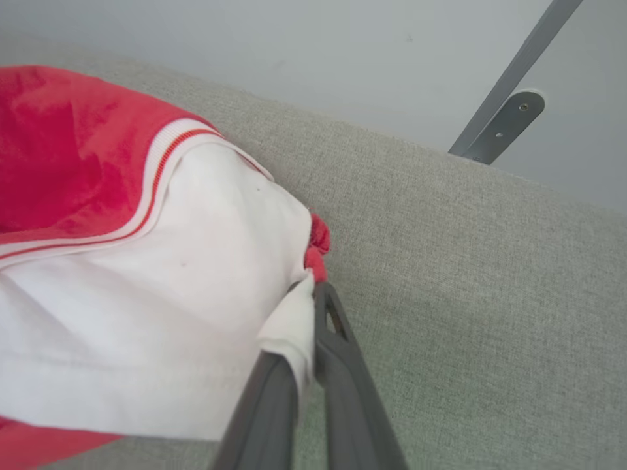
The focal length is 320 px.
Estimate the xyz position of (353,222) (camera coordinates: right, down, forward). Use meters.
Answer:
(0.023, -0.007, 0.188)

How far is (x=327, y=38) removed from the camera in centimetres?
34.8

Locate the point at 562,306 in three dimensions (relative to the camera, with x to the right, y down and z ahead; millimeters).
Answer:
(138, 40, 180)

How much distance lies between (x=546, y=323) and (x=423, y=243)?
0.077 meters

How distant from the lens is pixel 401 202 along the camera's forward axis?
19.8cm

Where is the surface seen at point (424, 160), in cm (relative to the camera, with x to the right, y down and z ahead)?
(7.2, -4.8, 21.3)

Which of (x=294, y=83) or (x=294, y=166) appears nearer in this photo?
(x=294, y=166)

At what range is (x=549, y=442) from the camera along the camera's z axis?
0.151 meters

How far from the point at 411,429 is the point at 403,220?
108mm

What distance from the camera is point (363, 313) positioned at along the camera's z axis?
0.546ft

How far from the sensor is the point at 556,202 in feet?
0.686

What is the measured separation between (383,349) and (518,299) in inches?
3.28

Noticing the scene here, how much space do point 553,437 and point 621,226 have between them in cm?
14.5

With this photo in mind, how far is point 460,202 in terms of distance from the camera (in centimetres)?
20.3

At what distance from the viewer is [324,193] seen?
0.634ft

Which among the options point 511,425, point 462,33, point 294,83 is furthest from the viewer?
point 294,83

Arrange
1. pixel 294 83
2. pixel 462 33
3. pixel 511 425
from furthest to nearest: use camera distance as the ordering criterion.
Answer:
pixel 294 83
pixel 462 33
pixel 511 425

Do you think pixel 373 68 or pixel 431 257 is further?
pixel 373 68

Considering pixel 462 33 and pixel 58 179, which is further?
pixel 462 33

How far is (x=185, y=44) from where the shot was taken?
0.393 metres

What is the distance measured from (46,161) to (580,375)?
29.3 cm

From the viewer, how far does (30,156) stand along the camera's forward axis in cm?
15.4

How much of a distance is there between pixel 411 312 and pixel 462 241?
5.5 cm
